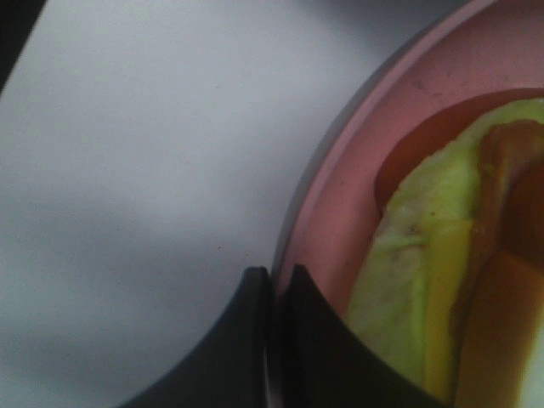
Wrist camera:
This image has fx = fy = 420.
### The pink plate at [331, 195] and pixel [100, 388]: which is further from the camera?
Pixel [100, 388].

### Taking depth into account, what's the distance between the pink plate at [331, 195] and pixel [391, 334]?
Approximately 4.3 centimetres.

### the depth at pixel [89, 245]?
Approximately 21.6 centimetres.

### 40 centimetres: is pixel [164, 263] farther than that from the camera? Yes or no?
No.

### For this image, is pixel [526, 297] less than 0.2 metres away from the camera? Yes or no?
Yes.

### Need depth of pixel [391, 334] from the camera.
Approximately 12.2 centimetres.

